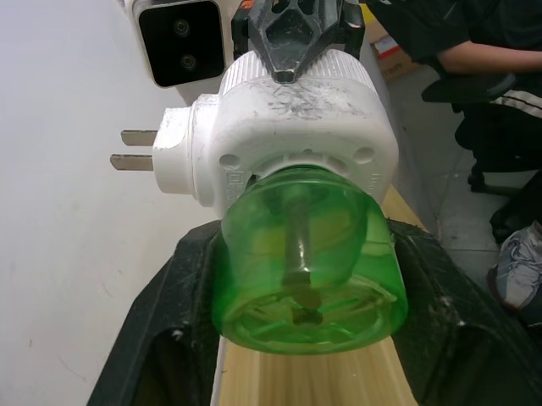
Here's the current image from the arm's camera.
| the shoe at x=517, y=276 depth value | 84.8 cm |
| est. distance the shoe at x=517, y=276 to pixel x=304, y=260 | 102.9 cm |
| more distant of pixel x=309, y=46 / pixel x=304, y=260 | pixel x=309, y=46 |
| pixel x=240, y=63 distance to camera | 9.6 cm |
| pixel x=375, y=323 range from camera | 7.1 cm |
